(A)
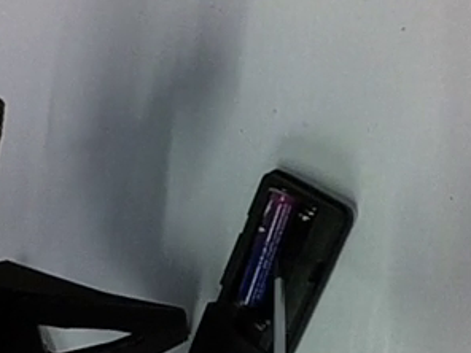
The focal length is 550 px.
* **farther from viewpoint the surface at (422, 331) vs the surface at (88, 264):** the surface at (88, 264)
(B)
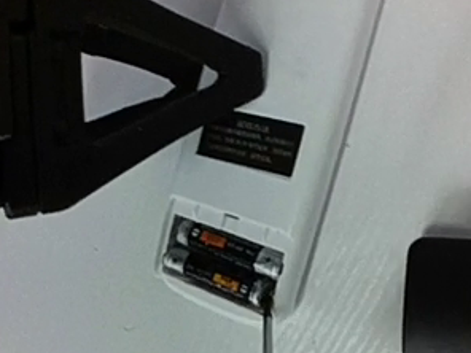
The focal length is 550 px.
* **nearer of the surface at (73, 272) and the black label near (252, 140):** the black label near (252, 140)
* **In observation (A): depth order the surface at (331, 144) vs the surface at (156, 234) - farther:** the surface at (156, 234)
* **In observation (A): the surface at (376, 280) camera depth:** 6.7in
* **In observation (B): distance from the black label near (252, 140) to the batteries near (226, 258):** 1.6in
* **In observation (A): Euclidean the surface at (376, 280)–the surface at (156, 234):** 4.1in
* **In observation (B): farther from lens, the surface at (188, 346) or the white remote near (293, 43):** the surface at (188, 346)
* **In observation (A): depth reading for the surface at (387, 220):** 6.7in
